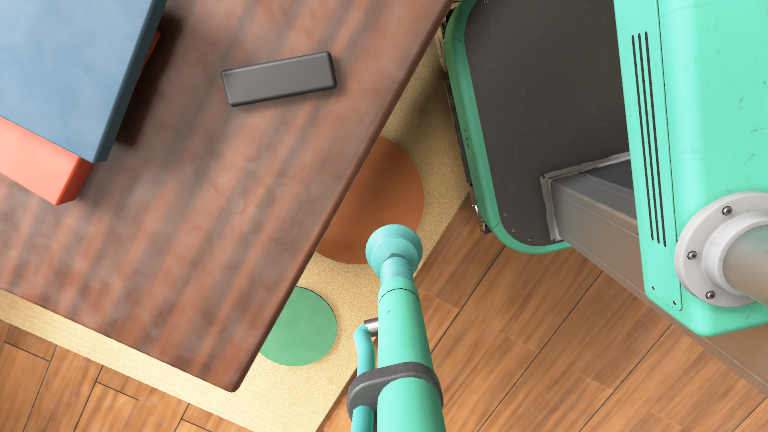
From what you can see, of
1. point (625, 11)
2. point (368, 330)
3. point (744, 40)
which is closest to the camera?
point (368, 330)

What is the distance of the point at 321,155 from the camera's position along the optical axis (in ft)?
1.742

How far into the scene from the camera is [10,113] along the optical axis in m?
0.459

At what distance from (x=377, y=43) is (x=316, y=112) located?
0.114 m

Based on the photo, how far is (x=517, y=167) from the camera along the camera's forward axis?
0.780 meters

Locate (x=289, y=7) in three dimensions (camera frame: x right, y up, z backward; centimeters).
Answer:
(-11.4, 25.1, -48.3)

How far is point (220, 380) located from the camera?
62.8 cm

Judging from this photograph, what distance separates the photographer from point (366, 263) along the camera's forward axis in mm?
1094

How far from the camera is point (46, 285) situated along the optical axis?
0.584 meters

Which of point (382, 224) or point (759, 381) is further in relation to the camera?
point (382, 224)

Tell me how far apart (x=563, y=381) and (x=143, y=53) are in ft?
4.322

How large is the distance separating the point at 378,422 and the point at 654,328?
53.37 inches

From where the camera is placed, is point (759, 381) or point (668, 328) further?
point (668, 328)

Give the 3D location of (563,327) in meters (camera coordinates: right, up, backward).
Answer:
(0.525, -0.326, -1.170)

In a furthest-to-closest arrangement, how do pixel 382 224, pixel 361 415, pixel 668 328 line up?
1. pixel 668 328
2. pixel 382 224
3. pixel 361 415

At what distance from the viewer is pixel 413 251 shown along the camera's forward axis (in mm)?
215

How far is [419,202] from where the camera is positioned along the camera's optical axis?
1046 millimetres

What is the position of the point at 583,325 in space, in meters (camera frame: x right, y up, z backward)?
(0.582, -0.320, -1.168)

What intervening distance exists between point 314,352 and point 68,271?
719 mm

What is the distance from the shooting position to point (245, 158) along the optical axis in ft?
1.747

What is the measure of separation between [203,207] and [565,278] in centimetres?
97.2

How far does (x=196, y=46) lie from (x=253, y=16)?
0.081 meters

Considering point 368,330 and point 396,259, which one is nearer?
point 368,330
